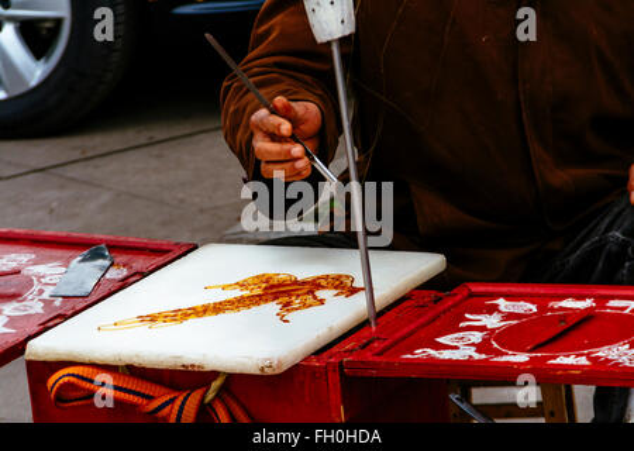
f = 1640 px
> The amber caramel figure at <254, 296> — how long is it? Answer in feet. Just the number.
1.0
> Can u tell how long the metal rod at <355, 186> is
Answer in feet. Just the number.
1.0
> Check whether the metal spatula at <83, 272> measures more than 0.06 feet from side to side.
yes
